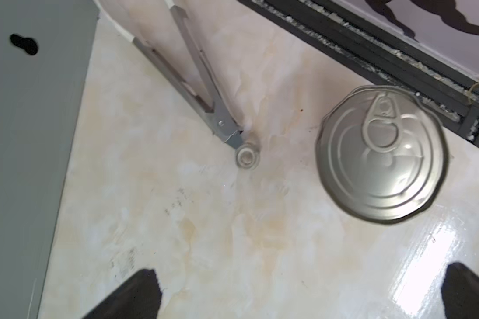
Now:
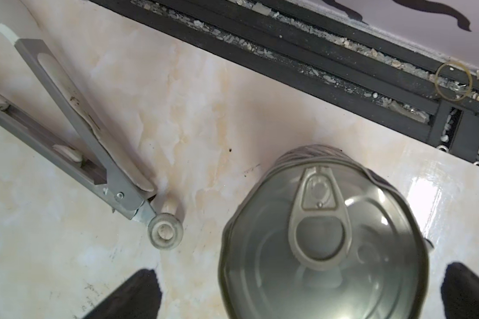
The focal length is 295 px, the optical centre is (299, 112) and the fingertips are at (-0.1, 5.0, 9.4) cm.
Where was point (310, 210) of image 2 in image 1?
[378, 116]
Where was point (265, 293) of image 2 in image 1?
[342, 164]
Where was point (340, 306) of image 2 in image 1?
[389, 178]
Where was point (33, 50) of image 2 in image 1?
[180, 14]
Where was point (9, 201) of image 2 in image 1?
[136, 118]
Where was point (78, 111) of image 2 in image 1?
[203, 60]
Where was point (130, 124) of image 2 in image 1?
[231, 78]
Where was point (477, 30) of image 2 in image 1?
out of view
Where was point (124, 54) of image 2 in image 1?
[236, 29]
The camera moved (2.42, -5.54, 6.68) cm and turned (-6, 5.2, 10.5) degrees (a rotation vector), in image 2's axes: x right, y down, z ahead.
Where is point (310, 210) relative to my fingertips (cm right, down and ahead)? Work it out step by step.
Match in image 1: (378, 116)
Lens distortion: small
With the camera's turn undone = (378, 116) rotated by (6, -5.2, -10.5) degrees = (347, 74)
Shift in y = 74 - 210 = -136 px
Pixels from centre = 74 - 112 = -38 px
Depth = (focal length * move down - pixels from centre * move ahead) / shift = (295 * (-5.54) - (-38) * 6.68) / (-136) = (-1634.3 - (-253.84)) / (-136) = -1380.46 / (-136) = 10.2 cm
Right of the camera ~ 0.4 cm
Down from the camera ~ 3.1 cm
From the fingertips = (right, down, depth) - fingertips = (0.4, 3.1, 10.2) - (-0.1, 5.0, 9.4) = (0.5, -1.9, 0.8) cm
Would the fingertips close on that exact spot? maybe
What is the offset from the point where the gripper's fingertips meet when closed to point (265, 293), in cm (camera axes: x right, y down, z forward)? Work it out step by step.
Match in image 1: (342, 164)
Lens distortion: small
With the camera's turn undone = (342, 164) rotated by (6, -5.2, -10.5) degrees = (320, 126)
Shift in y = 126 - 293 = -167 px
Pixels from centre = 126 - 112 = 14 px
Depth = (focal length * move down - pixels from centre * move ahead) / shift = (295 * (-5.54) - 14 * 6.68) / (-167) = (-1634.3 - 93.52) / (-167) = -1727.82 / (-167) = 10.3 cm
Right of the camera ~ -1.2 cm
Down from the camera ~ 5.9 cm
From the fingertips = (right, down, depth) - fingertips = (-1.2, 5.9, 10.3) - (-0.1, 5.0, 9.4) = (-1.1, 0.9, 0.9) cm
Would the fingertips close on that exact spot? maybe
